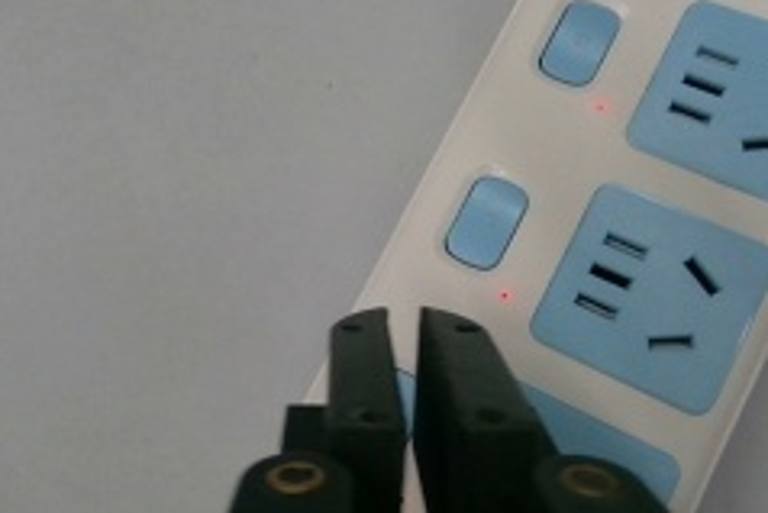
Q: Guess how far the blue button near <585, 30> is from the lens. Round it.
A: 14 centimetres
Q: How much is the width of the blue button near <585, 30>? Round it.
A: 1 centimetre
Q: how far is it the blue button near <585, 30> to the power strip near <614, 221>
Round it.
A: 4 centimetres
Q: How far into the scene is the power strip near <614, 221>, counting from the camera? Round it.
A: 13 centimetres
